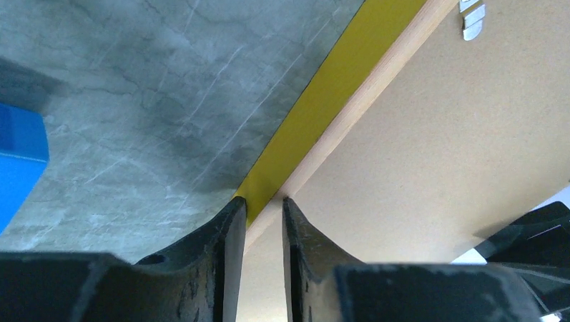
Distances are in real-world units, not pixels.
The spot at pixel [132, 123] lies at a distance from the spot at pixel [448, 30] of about 0.12 m.
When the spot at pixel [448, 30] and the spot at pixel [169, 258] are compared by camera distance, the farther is the spot at pixel [448, 30].
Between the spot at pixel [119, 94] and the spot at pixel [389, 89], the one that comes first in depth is the spot at pixel [119, 94].
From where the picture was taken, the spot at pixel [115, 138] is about 0.10 m away.
